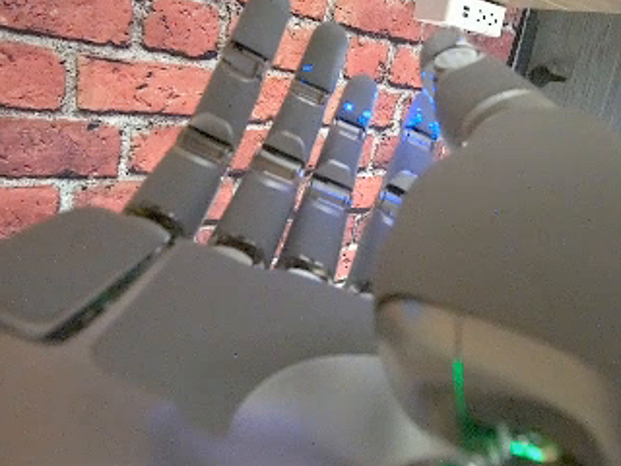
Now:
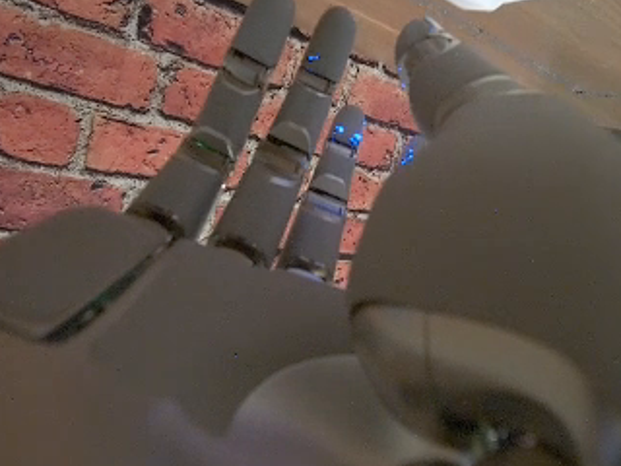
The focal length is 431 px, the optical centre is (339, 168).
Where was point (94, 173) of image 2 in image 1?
[87, 114]
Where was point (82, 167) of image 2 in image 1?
[75, 109]
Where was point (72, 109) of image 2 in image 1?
[54, 51]
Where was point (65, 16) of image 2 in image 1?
out of view
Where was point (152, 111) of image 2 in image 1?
[134, 45]
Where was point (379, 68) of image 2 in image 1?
out of view
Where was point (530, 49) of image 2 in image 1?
out of view
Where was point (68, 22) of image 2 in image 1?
out of view
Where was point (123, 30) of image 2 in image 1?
out of view
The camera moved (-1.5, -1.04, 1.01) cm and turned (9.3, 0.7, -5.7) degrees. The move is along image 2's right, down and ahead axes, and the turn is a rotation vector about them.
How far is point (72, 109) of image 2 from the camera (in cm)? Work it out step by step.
In image 1: (54, 51)
Lens distortion: small, but non-square pixels can throw off triangulation
Depth ~ 43.6 cm
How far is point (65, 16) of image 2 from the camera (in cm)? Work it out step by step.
In image 1: out of view, so can't triangulate
Depth ~ 41.4 cm
